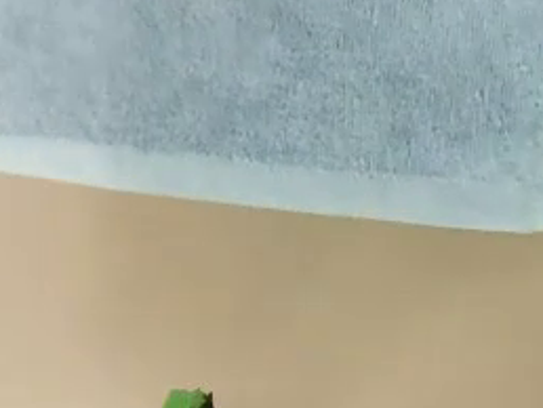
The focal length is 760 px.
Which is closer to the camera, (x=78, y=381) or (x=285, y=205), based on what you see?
(x=285, y=205)

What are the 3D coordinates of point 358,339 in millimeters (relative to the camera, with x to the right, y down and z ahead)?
(36, 58, 324)

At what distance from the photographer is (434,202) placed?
0.949ft

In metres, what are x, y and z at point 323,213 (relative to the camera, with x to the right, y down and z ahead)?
(0.020, 0.004, 0.307)

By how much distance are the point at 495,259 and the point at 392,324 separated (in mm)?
54

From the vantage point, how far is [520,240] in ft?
0.929

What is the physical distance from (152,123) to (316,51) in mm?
79

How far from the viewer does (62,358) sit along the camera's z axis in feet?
1.279

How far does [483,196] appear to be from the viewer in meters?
0.282

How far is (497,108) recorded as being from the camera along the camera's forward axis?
268mm

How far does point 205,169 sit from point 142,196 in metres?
0.036

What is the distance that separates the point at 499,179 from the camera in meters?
0.277

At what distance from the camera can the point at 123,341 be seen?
14.56 inches

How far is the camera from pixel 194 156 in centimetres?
31.6

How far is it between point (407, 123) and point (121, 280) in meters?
0.157

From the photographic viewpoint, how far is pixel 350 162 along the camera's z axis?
0.968ft

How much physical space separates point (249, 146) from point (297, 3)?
0.200 feet

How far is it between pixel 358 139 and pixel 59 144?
138mm

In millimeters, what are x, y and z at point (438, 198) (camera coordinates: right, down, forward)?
(64, -2, 288)

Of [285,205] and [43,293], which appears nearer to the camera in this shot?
[285,205]
